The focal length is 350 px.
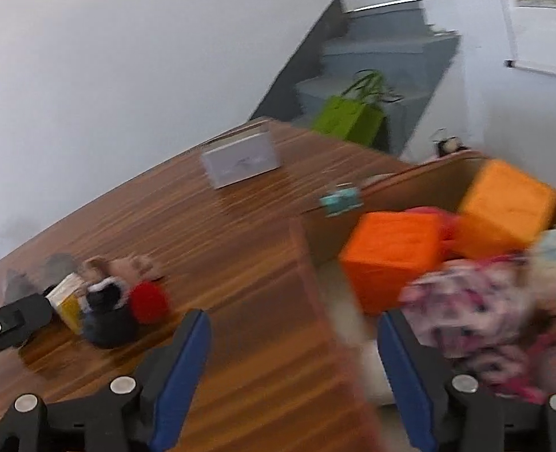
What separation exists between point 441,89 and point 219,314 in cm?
129.0

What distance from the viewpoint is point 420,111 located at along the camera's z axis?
3.999ft

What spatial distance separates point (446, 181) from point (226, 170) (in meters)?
0.330

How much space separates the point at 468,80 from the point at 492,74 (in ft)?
0.496

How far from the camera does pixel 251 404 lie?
0.686ft

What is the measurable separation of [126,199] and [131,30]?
134.4 cm

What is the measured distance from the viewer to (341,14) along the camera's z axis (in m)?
1.806

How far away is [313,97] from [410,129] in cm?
66.3

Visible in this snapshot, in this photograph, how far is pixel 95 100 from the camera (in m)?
1.584

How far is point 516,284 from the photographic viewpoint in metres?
0.165

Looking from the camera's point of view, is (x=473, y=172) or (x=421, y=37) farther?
(x=421, y=37)

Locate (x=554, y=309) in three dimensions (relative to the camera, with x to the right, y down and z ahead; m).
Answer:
(0.147, 0.045, 0.140)

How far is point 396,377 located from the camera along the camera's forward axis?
8.8 cm

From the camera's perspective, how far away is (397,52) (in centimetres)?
124.8

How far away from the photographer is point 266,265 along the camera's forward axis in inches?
13.07

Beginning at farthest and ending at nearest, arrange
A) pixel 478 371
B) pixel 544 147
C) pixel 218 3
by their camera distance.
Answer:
pixel 218 3, pixel 544 147, pixel 478 371

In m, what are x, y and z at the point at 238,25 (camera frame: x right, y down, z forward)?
(-0.223, -1.078, 1.667)

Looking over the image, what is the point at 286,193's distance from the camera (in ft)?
1.451

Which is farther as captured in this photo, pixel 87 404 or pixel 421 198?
pixel 421 198

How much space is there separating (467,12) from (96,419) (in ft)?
4.735

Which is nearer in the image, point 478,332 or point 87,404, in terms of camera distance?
point 87,404

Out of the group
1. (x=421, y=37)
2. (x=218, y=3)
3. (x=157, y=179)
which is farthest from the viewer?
(x=218, y=3)

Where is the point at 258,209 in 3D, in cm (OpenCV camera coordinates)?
(-2.4, -2.0, 43.3)
